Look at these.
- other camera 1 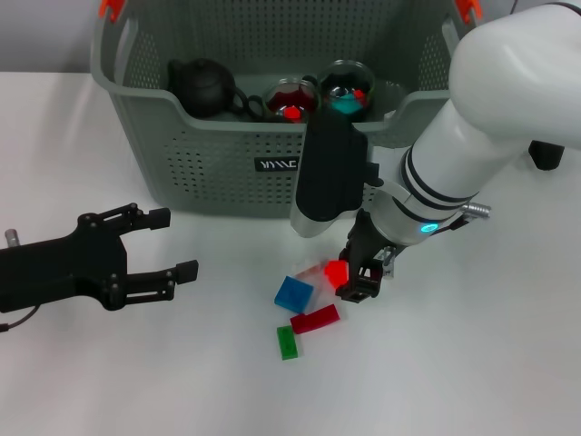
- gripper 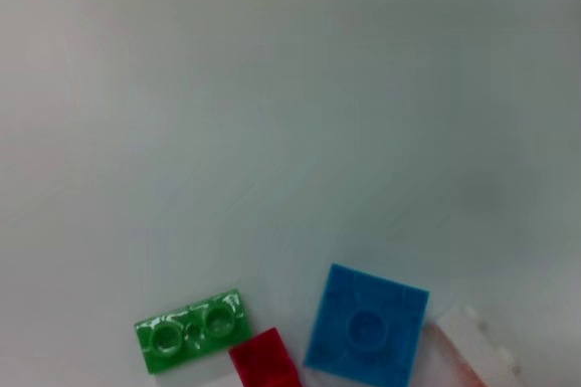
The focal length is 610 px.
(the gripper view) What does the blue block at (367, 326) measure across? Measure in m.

0.03

